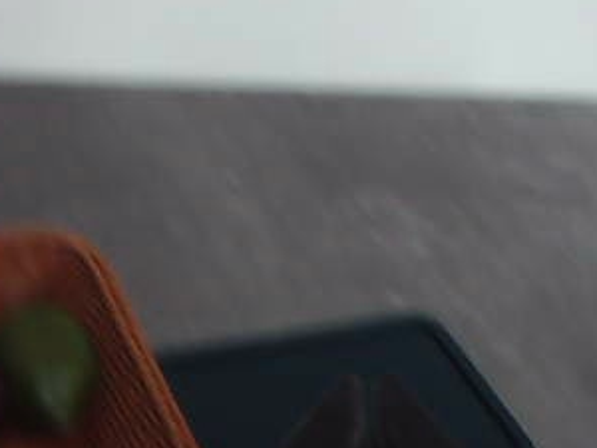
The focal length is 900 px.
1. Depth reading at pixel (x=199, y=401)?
58.8 centimeters
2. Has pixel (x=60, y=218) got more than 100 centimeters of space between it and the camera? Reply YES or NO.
NO
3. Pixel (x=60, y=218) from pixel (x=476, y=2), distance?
55.8 centimeters
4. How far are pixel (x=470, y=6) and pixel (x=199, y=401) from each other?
61.9 centimeters
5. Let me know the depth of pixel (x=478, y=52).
107.8 centimeters
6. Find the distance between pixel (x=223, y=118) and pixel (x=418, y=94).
28.8 centimeters
